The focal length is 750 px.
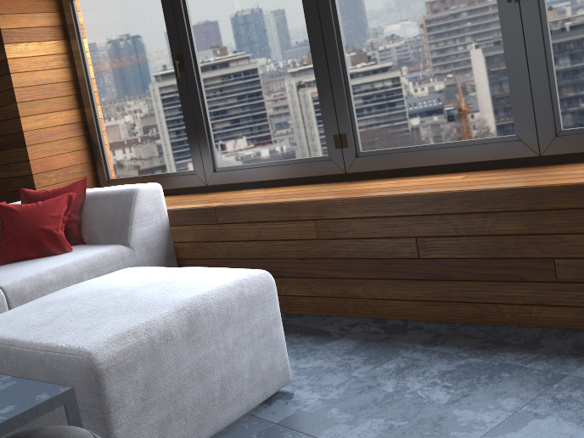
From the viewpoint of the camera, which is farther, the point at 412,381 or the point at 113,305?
the point at 412,381

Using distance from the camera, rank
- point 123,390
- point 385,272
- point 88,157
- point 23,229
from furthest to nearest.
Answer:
point 88,157 → point 23,229 → point 385,272 → point 123,390

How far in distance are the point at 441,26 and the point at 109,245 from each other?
73.0 inches

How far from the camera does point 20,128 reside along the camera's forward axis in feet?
14.8

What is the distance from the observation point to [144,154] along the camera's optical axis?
459cm

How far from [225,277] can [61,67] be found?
2770 mm

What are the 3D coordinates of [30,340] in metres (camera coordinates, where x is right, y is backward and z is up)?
(-0.76, -2.18, -0.35)

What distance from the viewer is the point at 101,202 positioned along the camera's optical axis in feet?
12.6

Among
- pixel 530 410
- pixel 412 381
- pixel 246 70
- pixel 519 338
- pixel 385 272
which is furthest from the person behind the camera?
pixel 246 70

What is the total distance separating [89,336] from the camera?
6.93 ft

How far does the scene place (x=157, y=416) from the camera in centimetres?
213

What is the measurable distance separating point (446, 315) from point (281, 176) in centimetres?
129

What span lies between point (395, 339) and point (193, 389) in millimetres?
1003

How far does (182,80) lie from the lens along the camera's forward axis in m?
4.23

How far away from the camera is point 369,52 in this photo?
138 inches

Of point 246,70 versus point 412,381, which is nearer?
point 412,381

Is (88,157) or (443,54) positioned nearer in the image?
(443,54)

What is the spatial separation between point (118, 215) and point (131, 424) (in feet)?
5.92

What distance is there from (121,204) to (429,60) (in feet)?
5.35

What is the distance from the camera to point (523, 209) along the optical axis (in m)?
2.75

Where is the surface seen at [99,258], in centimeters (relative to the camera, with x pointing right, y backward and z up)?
(-90, -350, -18)

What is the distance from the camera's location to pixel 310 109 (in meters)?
3.78

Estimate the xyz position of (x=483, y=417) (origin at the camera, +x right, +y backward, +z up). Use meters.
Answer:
(0.55, -2.21, -0.57)
